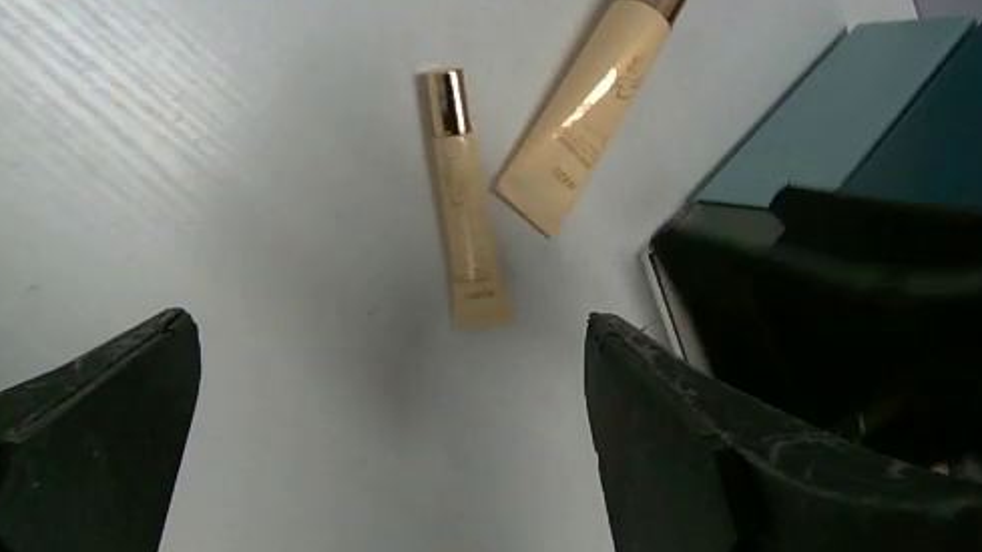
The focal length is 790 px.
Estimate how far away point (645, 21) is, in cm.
40.0
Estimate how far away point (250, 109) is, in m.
0.308
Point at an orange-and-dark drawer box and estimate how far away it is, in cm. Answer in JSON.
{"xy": [914, 113], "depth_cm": 46.0}
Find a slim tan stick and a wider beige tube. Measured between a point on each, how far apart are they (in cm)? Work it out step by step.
Slim tan stick: at (462, 205), depth ≈ 36.3 cm
Wider beige tube: at (595, 103), depth ≈ 39.8 cm
Difference in the image plane ≈ 8.7 cm
Depth difference = 39.8 - 36.3 = 3.5 cm
Total distance = √(difference in the image plane² + depth difference²) = √(8.7² + 3.5²) = 9.4 cm
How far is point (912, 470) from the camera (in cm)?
7.4
